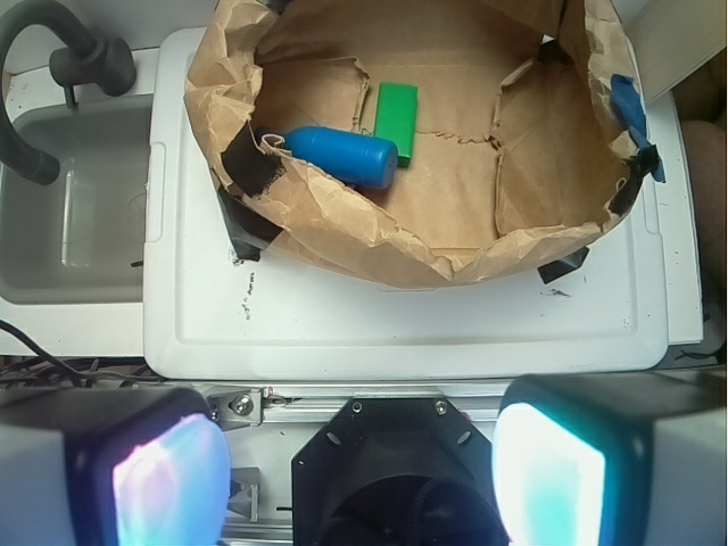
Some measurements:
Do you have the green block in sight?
yep

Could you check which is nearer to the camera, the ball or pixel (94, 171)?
ball not visible

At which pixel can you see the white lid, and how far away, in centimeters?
(398, 324), 28.5 centimeters

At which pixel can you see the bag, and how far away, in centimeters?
(375, 233), 16.8 centimeters

